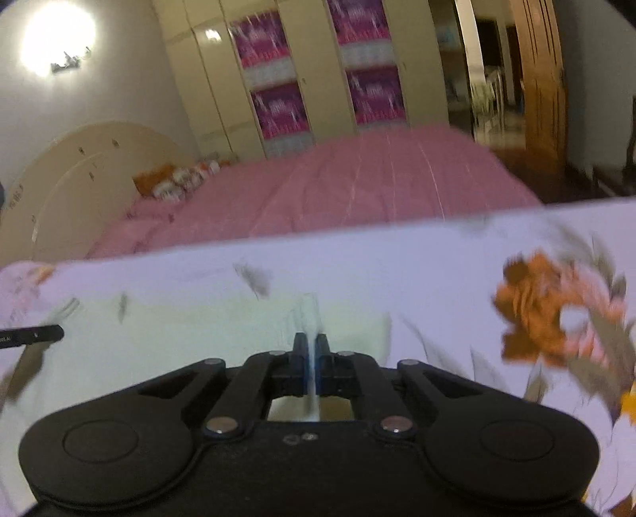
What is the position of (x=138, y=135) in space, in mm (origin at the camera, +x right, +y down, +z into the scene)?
(-1191, -927, 1586)

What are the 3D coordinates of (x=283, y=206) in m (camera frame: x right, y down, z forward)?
(-0.106, -0.235, 1.046)

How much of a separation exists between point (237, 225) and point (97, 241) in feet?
3.01

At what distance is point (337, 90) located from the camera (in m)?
1.98

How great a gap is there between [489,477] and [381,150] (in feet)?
4.87

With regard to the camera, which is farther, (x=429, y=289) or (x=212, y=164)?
(x=212, y=164)

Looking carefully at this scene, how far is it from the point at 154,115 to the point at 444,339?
2389 mm

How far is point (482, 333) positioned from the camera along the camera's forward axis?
174 millimetres

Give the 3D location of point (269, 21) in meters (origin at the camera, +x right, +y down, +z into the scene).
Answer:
(-0.335, -1.941, 1.645)

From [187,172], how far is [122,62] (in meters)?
1.08

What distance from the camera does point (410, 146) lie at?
1.32m

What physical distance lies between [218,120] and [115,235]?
1447 mm

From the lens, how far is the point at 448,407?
0.06m

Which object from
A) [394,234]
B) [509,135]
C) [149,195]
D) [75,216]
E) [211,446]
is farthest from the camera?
[509,135]

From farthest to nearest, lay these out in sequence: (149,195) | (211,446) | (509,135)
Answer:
(509,135)
(149,195)
(211,446)

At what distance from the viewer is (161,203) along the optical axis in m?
1.54

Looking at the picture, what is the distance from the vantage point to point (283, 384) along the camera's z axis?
3.58 inches

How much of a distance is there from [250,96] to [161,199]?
46.81 inches

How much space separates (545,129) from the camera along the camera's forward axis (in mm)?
1920

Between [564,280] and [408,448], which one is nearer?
[408,448]

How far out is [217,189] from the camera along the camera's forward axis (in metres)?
1.60

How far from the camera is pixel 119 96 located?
1.41 m

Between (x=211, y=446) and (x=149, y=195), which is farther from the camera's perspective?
(x=149, y=195)
